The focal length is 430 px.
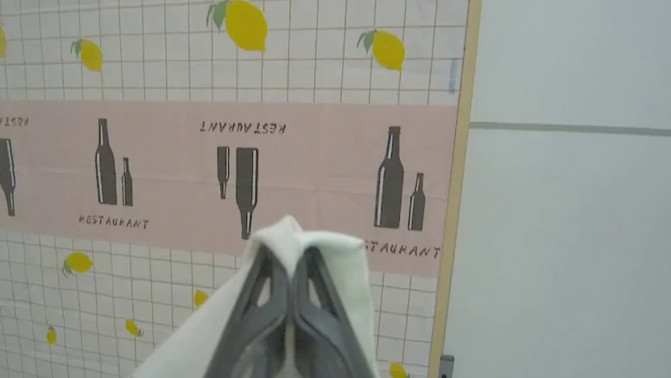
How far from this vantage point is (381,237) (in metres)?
0.791

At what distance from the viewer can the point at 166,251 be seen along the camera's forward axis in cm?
85.3

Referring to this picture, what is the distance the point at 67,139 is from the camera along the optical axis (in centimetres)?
84.6

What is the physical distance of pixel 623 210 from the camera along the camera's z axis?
907 mm

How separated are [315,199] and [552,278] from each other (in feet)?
1.742

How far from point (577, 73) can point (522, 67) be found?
9.9 cm

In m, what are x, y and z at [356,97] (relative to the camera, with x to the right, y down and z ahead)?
(0.034, -0.160, 0.770)

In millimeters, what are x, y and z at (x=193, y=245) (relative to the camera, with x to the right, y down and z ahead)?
(-293, 116, 844)

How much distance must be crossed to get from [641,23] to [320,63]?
601 millimetres

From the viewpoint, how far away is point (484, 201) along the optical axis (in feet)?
3.080

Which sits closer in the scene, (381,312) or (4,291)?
(381,312)

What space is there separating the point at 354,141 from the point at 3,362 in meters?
1.050

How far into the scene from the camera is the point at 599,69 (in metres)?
0.884

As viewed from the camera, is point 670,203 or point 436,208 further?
point 670,203

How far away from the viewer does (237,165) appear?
0.811 meters

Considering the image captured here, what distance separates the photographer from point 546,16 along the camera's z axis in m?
0.883

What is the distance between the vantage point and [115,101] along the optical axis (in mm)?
822

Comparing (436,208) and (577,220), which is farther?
(577,220)

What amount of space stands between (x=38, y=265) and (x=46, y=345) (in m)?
0.208

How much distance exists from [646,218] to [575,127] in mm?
225

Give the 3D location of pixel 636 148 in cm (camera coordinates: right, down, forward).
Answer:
(57.1, -7.6, 89.2)
